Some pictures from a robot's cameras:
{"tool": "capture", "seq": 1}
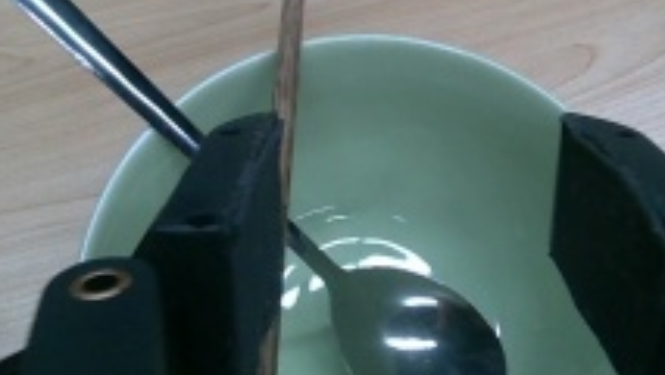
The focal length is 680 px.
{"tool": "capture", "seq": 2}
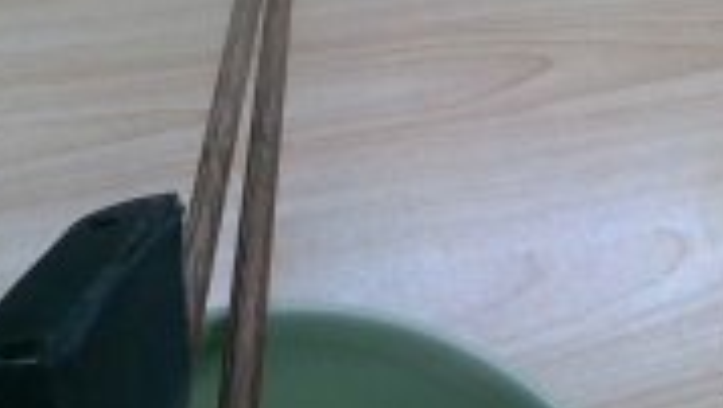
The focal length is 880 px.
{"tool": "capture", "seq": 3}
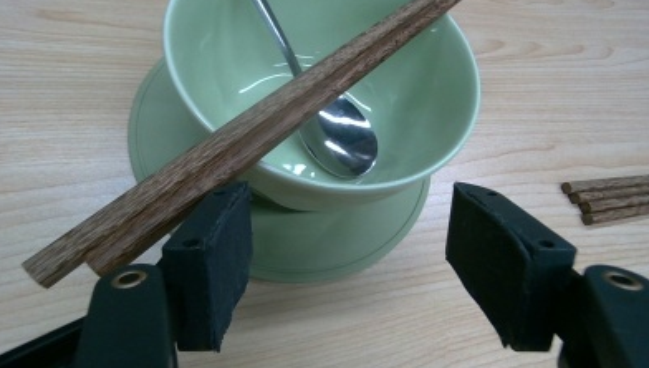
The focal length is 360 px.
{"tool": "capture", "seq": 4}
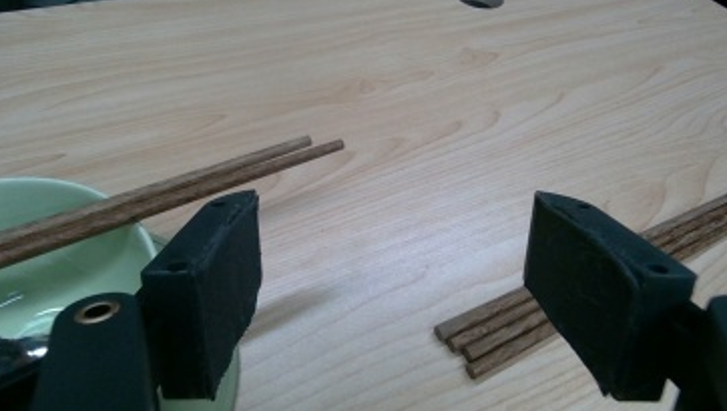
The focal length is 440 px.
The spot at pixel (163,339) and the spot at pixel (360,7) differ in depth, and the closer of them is the spot at pixel (163,339).
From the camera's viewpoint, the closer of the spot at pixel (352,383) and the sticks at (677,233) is the spot at pixel (352,383).
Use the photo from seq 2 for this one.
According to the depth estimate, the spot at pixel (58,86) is 23.8 centimetres from the camera.
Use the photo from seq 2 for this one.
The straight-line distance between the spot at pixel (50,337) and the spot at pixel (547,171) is 18.8 centimetres.
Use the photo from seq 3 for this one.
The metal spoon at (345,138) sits 16.5 centimetres from the camera.
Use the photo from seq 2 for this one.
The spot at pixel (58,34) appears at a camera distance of 24.6 centimetres.
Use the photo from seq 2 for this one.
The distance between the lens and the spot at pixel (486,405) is 14.3 centimetres.
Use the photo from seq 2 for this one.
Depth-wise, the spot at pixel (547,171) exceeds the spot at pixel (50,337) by 17.0 centimetres.
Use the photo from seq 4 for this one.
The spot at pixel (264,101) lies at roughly 30.3 centimetres from the camera.
